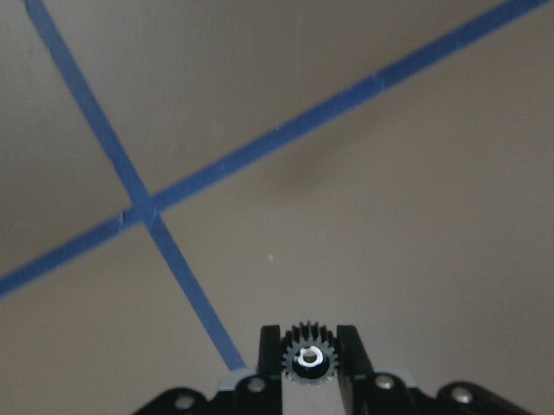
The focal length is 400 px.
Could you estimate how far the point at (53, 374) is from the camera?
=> Approx. 0.24m.
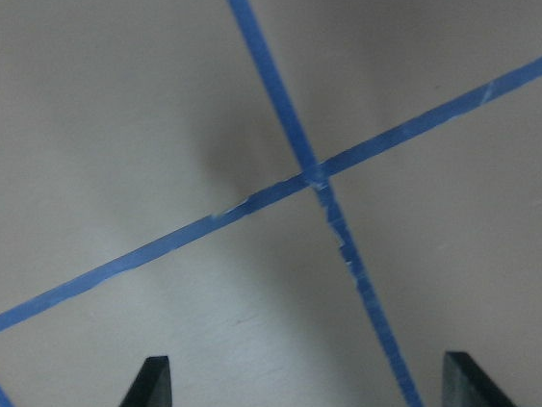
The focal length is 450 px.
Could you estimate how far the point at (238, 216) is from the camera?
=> Approx. 0.26m.
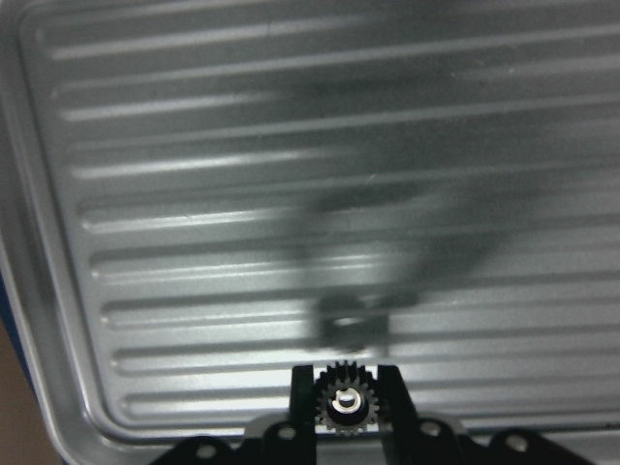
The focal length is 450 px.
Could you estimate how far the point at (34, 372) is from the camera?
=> Approx. 0.18m.
